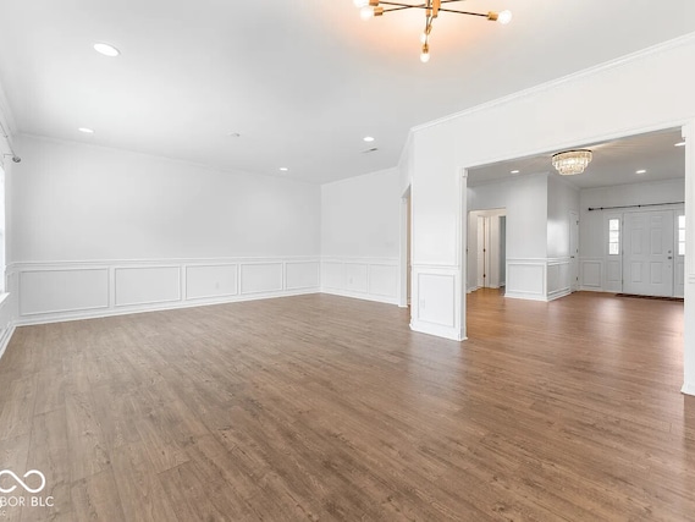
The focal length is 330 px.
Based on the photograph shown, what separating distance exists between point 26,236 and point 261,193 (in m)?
3.98

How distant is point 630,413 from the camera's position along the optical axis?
2212 millimetres

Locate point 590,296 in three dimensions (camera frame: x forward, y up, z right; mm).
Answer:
(7597, -844, 5820)

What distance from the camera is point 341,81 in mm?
3197

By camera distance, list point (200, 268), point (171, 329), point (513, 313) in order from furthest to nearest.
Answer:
point (200, 268), point (513, 313), point (171, 329)

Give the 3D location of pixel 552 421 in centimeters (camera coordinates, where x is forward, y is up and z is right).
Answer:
(214, -107, 138)

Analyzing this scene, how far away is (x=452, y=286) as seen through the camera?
414 cm

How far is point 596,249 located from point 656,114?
7188 millimetres

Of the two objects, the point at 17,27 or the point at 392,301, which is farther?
the point at 392,301

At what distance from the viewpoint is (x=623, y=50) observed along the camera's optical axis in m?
2.64

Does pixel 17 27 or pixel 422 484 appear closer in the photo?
pixel 422 484

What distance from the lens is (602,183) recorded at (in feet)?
26.4

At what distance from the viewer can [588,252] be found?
861cm

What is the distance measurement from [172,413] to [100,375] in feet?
4.08

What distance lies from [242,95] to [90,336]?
364 cm

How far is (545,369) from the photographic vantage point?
9.92ft

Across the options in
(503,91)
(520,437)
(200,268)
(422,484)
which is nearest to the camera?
(422,484)

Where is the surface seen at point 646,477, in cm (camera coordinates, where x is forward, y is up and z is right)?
(159, -109, 151)

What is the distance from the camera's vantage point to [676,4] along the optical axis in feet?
6.92

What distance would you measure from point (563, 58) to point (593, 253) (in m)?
7.63

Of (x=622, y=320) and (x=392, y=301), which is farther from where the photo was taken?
(x=392, y=301)

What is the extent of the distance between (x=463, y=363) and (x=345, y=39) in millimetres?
3074

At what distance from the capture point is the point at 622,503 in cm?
143
